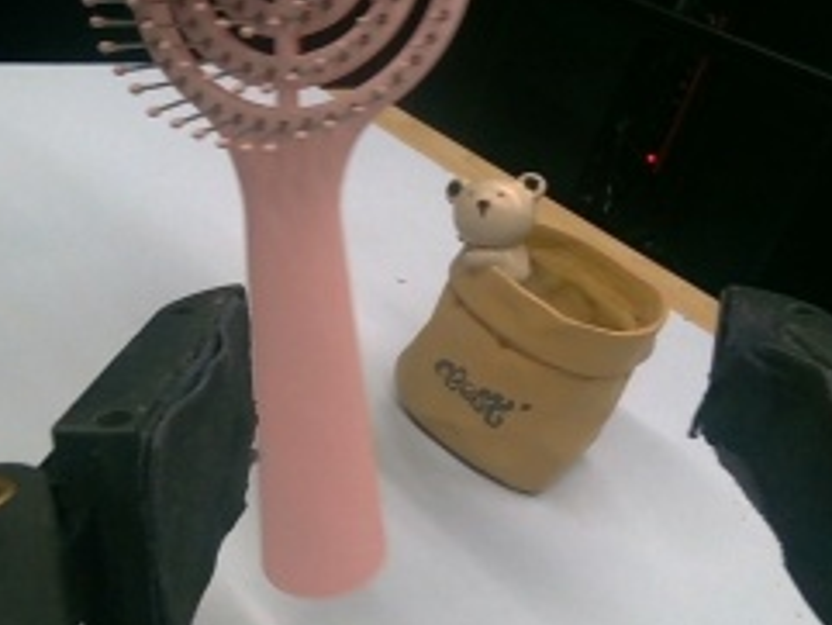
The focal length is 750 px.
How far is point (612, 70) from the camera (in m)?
1.649
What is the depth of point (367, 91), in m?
0.158
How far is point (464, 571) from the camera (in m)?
0.240
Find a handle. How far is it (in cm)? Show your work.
Pixel: (315, 454)
Edge pixels: (295, 146), (325, 594)
Apparent span = sqrt((325 - 295)**2 + (594 - 146)**2) = 449 px
Physical span ~ 10.1 cm
Distance = focal length * physical span / apparent span = 750 * 10.1 / 449 = 16.9 cm
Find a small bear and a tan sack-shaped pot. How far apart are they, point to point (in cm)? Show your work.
Small bear: pixel (495, 205), depth ~ 24.8 cm
Tan sack-shaped pot: pixel (516, 364), depth ~ 25.4 cm
Offset in the image plane ~ 5.4 cm
Depth offset = 25.4 - 24.8 = 0.6 cm
Straight-line distance = sqrt(offset in the image plane**2 + depth offset**2) = sqrt(5.4**2 + 0.6**2) = 5.4 cm
